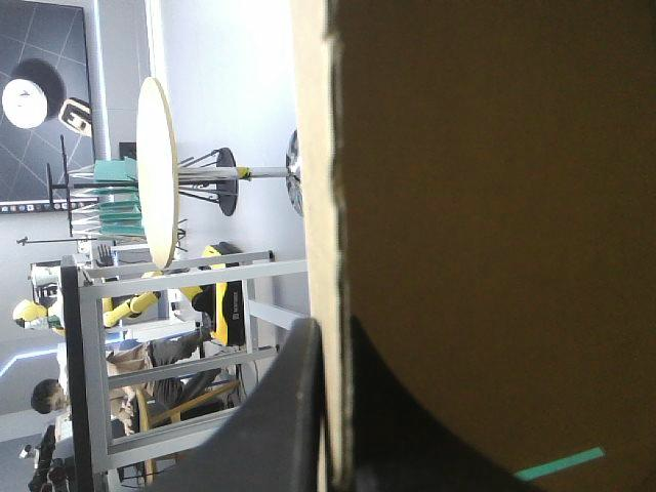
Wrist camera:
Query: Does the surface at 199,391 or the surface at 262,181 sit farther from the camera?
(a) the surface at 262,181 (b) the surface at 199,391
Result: b
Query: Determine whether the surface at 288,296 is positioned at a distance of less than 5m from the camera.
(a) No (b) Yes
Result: b
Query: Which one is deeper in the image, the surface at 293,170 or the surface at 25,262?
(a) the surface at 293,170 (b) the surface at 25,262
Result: b
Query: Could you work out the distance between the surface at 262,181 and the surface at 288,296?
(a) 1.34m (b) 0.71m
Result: b
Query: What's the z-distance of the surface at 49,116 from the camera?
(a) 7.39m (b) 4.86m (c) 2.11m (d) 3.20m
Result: b
